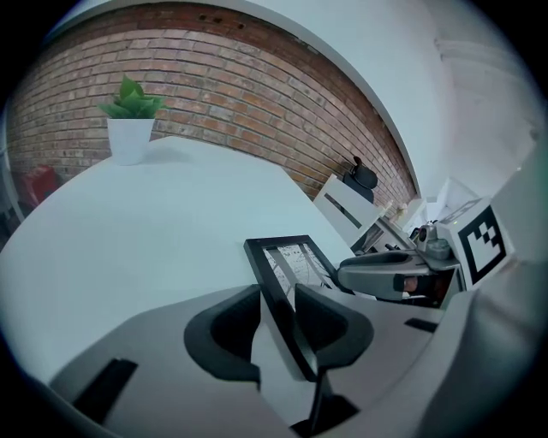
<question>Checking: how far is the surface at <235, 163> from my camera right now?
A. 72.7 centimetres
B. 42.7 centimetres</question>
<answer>B</answer>
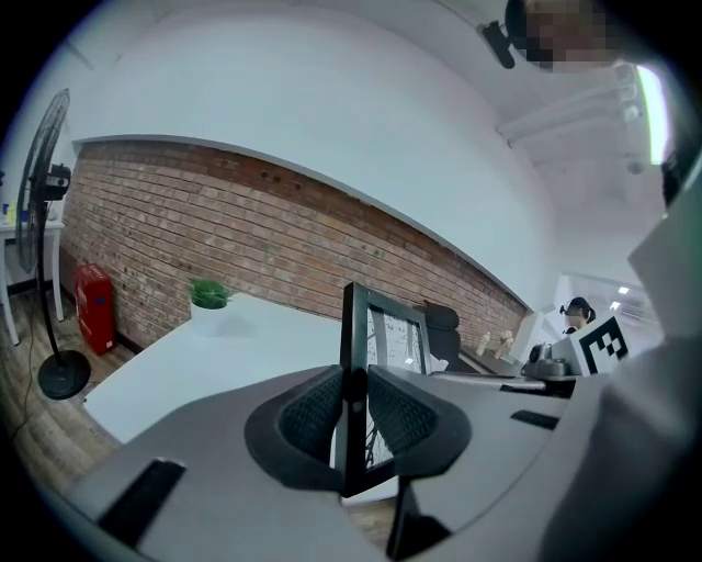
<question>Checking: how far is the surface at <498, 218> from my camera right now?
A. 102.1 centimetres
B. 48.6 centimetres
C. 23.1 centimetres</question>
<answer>A</answer>
